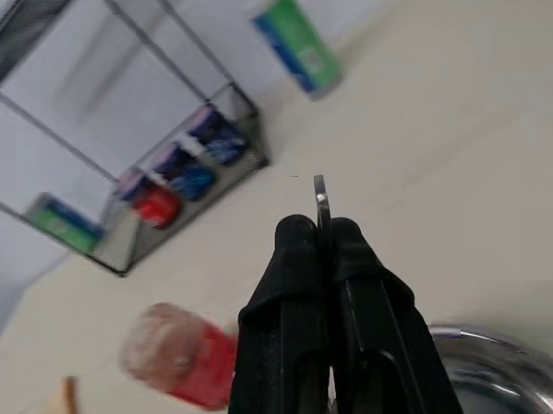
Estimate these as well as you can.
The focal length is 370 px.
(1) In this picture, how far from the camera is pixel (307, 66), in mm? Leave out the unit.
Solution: 462
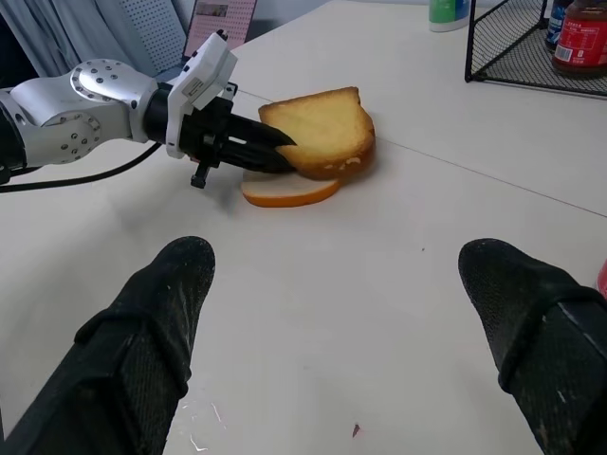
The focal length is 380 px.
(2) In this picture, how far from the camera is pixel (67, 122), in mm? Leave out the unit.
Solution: 294
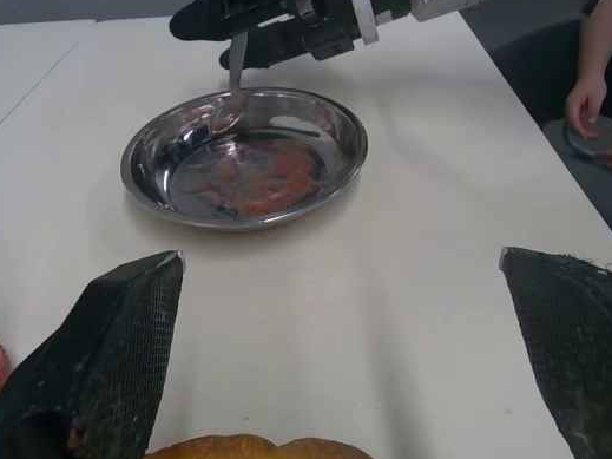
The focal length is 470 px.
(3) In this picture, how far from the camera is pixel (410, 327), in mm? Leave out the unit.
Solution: 197
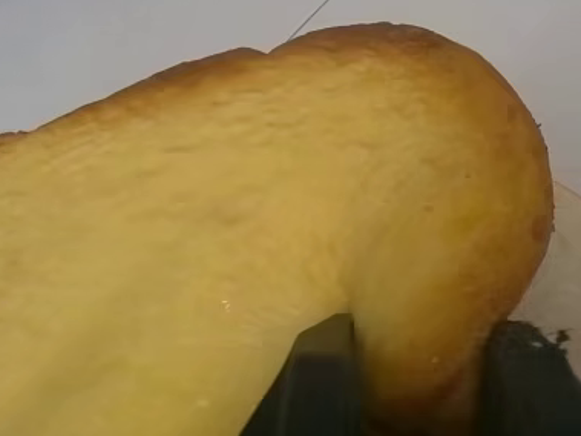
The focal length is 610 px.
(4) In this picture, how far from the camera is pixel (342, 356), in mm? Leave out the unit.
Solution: 80
